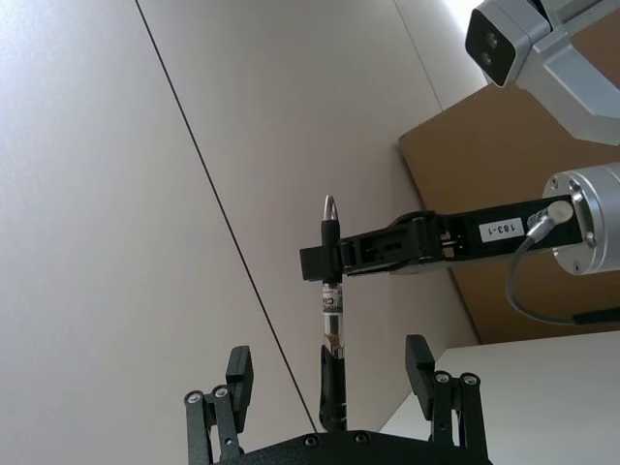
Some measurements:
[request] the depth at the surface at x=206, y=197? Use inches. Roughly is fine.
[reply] 22 inches
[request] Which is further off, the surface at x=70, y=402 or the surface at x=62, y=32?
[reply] the surface at x=62, y=32
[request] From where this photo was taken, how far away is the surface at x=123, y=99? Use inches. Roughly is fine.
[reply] 20 inches
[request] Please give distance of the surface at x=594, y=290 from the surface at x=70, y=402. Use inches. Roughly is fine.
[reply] 35 inches
